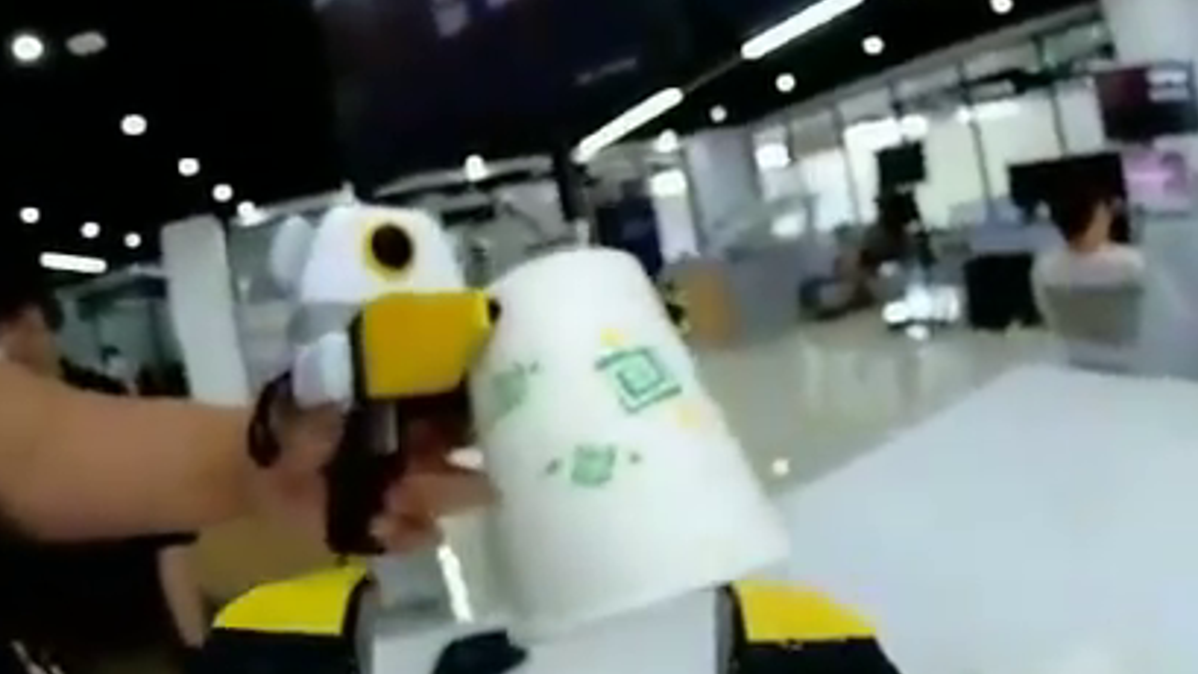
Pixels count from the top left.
what depth is the paper cup located at (634, 502) at
Answer in a sentence.
Answer:
The depth is 10.8 cm.
open gripper how much for the paper cup located at (634, 502)? Tell me briefly.
Answer:
About 4.8 cm.
